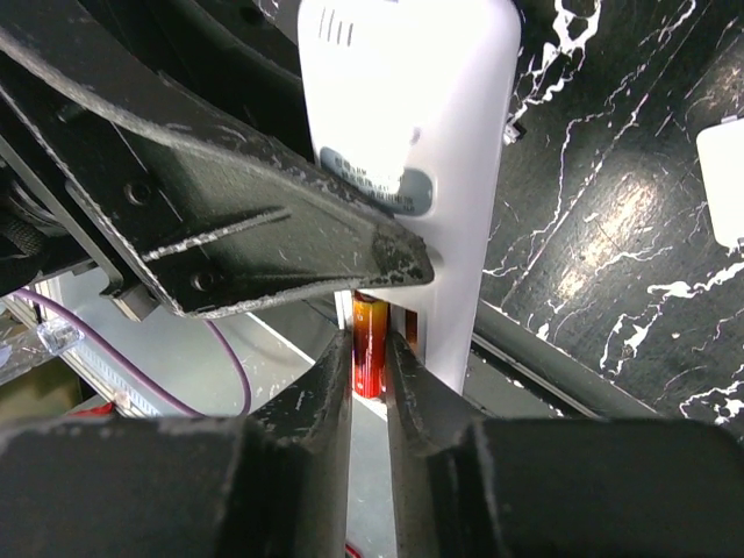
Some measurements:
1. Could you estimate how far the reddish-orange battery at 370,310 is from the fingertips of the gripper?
0.021 metres
